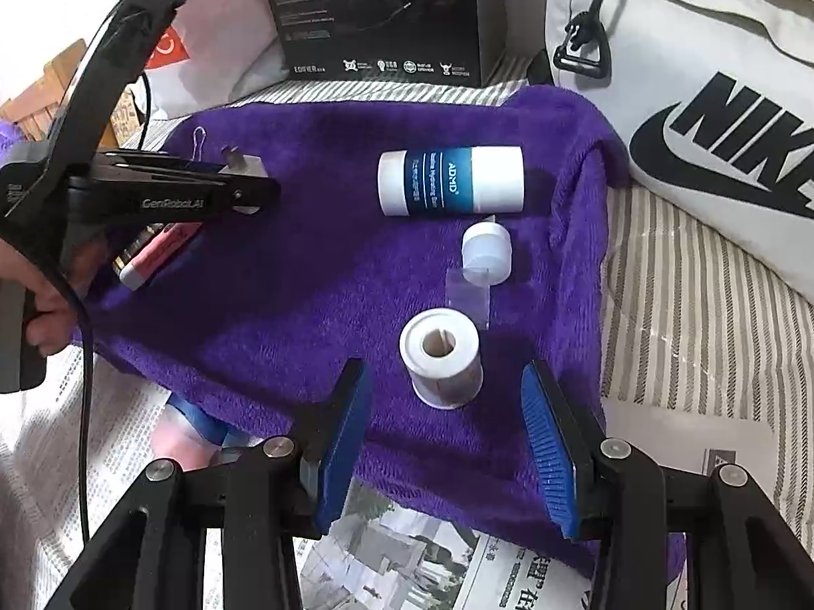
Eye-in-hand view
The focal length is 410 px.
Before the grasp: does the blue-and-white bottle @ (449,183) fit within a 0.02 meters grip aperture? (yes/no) No
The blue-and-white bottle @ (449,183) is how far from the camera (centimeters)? It's 20.2 centimeters away.
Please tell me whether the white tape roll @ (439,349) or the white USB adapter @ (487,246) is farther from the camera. The white USB adapter, by depth.
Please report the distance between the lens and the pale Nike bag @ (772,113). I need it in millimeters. 137 millimeters from the camera.
